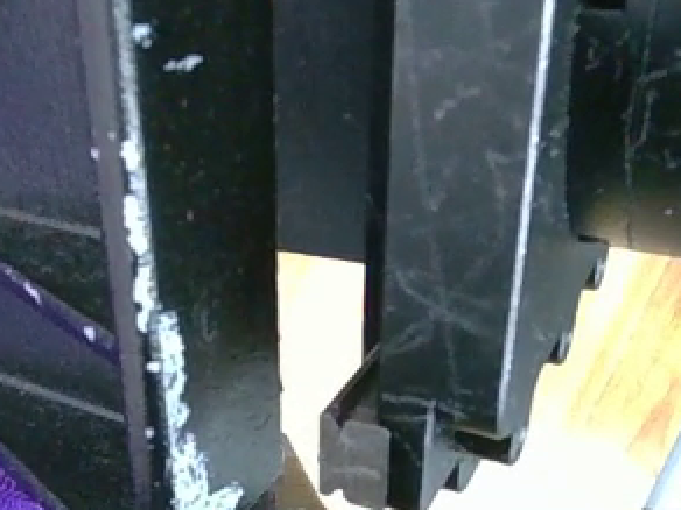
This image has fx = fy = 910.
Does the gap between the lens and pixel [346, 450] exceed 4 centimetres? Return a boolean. true
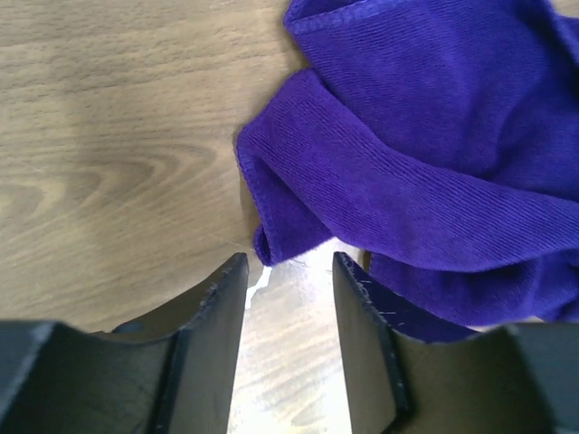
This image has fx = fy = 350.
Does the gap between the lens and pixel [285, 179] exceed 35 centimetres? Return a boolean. false
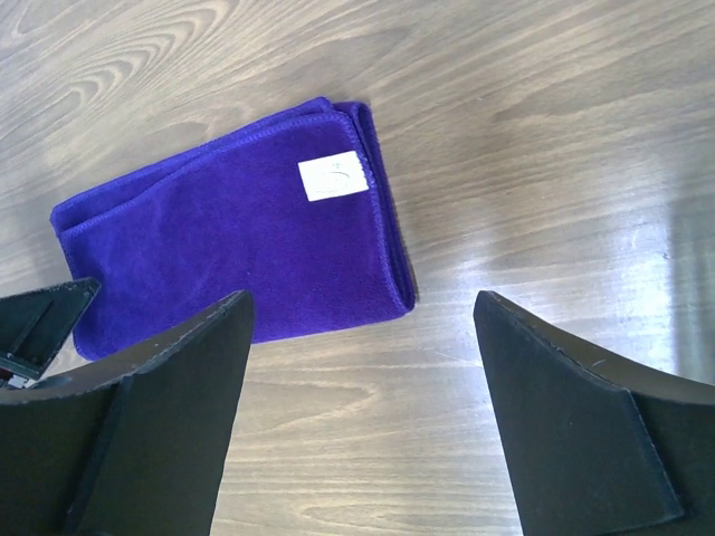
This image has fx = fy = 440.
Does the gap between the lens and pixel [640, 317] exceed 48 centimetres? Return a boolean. false
